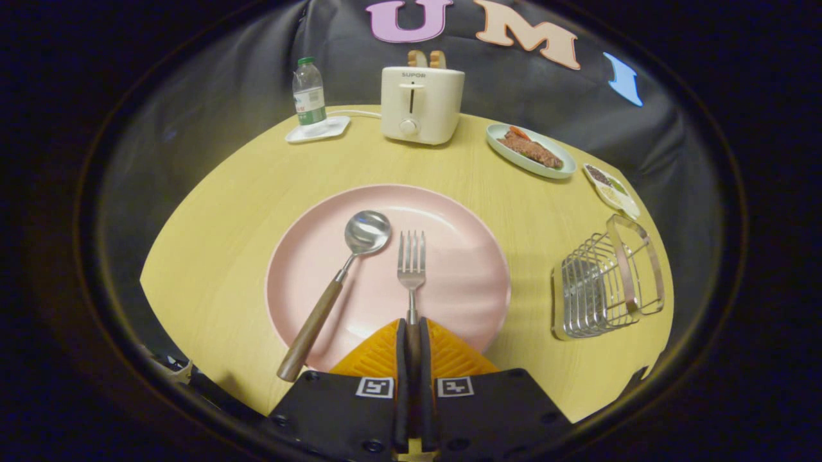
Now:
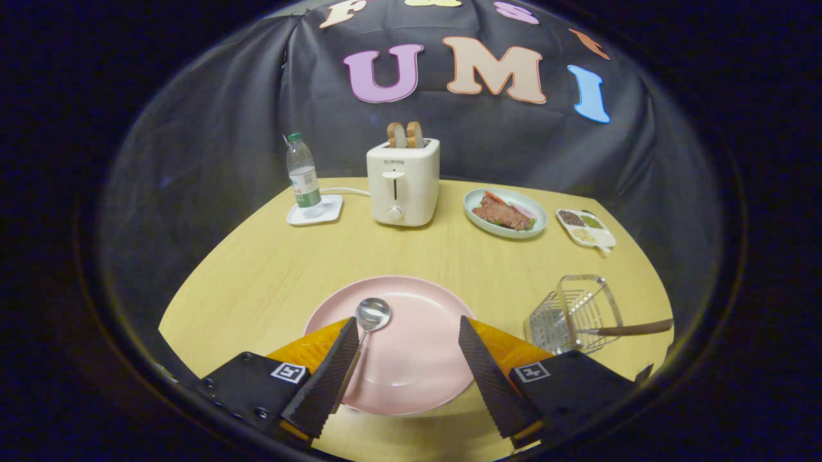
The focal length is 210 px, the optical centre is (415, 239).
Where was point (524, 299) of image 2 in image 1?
[550, 240]
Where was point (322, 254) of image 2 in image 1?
[318, 168]
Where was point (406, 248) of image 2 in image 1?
[418, 164]
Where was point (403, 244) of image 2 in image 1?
[414, 160]
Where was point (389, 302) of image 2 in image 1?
[390, 218]
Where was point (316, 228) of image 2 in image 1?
[317, 144]
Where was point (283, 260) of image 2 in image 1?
[273, 177]
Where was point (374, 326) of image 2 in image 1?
[366, 249]
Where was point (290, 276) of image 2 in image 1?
[277, 192]
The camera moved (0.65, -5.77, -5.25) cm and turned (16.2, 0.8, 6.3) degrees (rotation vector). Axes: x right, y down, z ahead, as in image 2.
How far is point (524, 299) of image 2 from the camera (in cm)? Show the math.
In image 1: (550, 240)
Lens distortion: too large to triangulate
Depth by eye ≈ 27.3 cm
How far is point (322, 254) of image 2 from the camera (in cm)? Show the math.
In image 1: (318, 168)
Lens distortion: too large to triangulate
Depth by eye ≈ 36.2 cm
